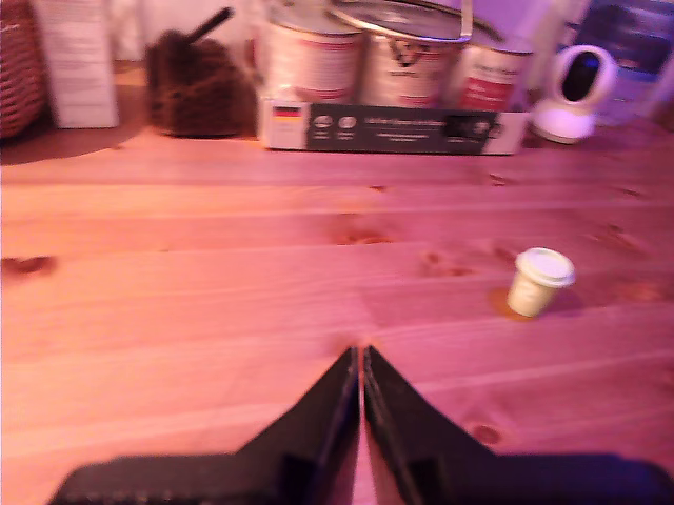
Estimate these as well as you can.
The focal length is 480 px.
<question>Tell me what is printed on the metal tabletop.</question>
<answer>The tabletop is not metal; it looks like wood, with visible knots and grain.</answer>
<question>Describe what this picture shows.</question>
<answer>A dark two-fingered gripper reaches over a wooden table holding a tiny lidded cup, with cans in a cardboard tray, a brown fuzzy object and a small camera-like device at the back.</answer>
<question>Camera distance of the spot at pixel x=214, y=153 in cm?</question>
<answer>46.7</answer>
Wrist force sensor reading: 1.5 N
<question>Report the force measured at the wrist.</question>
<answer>1.5 N</answer>
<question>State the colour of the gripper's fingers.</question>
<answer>The gripper's fingers are black.</answer>
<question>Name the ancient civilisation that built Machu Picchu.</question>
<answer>The Inca</answer>
<question>Estimate the distance from the camera to the table at x=211, y=273. Use cm.</question>
<answer>33.4</answer>
<question>What's the camera's distance to the spot at pixel x=234, y=89 in cm?</question>
<answer>47.2</answer>
